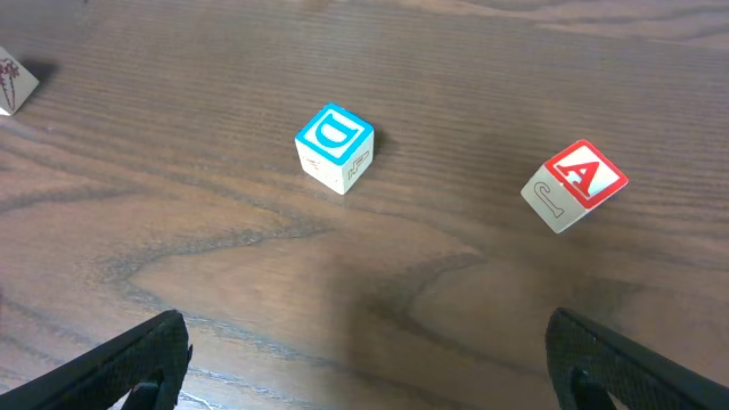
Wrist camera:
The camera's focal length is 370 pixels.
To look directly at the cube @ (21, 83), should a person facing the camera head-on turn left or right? right
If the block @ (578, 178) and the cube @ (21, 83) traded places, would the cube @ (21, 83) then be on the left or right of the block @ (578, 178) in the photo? right
